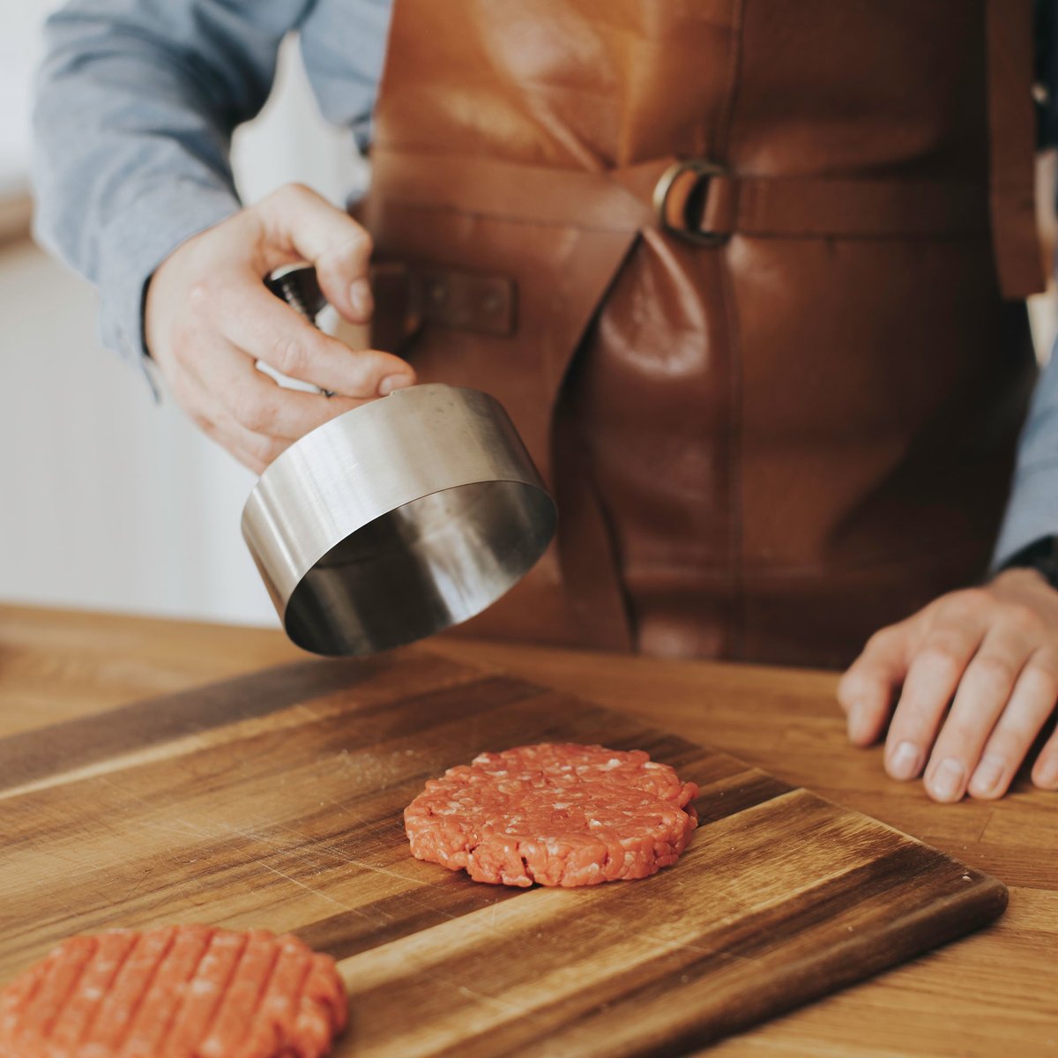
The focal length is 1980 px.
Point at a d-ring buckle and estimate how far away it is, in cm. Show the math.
Location: (666, 190)
Edges: (681, 159), (691, 242)
Size in the image = sqrt((691 - 681)^2 + (242 - 159)^2) = 84 px
Real size: about 3.8 cm
Distance from the camera = focal length * real size / size in the image = 1980 * 3.8 / 84 = 89.6 cm
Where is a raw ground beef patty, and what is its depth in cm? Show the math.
Location: (555, 816)
Edges: (404, 821), (694, 810)
Size in the image = sqrt((694 - 404)^2 + (821 - 810)^2) = 290 px
Real size: about 10.4 cm
Distance from the camera = focal length * real size / size in the image = 1980 * 10.4 / 290 = 71.0 cm
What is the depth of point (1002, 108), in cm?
92.7
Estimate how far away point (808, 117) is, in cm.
90.6
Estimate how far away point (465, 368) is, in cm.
96.1
